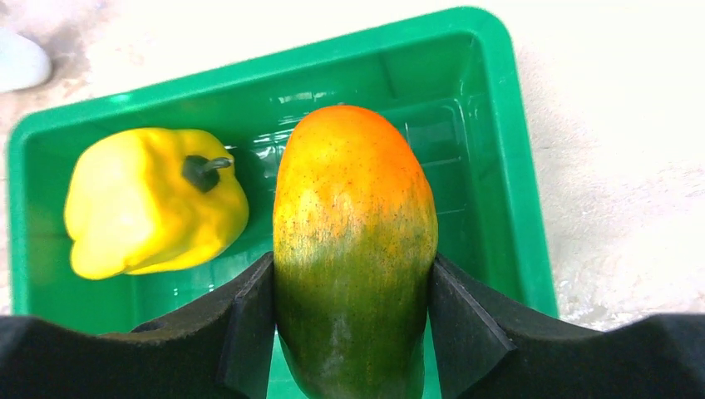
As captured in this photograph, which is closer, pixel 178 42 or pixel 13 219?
pixel 13 219

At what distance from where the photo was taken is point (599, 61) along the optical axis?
0.607 ft

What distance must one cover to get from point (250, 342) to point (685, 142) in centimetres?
21.5

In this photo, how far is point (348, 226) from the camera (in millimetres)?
108

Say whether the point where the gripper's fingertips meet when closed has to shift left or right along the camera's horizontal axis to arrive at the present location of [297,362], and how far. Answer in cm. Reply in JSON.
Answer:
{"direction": "left", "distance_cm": 1.9}

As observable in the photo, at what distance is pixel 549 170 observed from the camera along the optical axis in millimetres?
186

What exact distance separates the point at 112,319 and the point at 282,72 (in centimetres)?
17.5

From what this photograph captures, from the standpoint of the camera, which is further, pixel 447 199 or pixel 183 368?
pixel 447 199

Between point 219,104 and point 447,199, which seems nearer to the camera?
point 219,104

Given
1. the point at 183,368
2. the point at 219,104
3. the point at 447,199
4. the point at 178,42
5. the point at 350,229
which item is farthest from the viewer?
the point at 178,42

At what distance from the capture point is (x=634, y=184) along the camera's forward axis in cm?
17.7

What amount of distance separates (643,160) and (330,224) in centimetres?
16.7

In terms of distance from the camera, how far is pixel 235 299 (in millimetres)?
96

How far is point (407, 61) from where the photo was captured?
0.501 feet

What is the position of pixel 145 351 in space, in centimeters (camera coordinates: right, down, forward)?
(-3.1, 2.1, 5.2)

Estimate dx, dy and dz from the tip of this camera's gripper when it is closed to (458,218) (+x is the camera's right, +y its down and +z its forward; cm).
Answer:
(5.4, -1.9, 4.3)

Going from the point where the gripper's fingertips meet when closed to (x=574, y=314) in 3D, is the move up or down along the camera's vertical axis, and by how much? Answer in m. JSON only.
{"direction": "down", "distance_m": 0.029}

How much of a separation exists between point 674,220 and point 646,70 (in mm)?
76

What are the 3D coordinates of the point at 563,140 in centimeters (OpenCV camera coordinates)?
(10.6, -3.3, 18.6)

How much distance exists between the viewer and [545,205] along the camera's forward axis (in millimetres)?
185

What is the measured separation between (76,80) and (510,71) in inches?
11.48

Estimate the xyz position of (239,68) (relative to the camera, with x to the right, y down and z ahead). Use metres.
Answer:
(-0.053, -0.060, 0.158)

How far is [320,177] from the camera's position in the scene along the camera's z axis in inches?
4.40

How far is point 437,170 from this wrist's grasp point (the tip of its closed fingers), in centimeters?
7.8

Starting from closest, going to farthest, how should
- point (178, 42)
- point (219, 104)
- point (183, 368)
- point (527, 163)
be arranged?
point (183, 368)
point (527, 163)
point (219, 104)
point (178, 42)

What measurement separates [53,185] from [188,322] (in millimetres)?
171

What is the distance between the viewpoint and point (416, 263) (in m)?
0.116
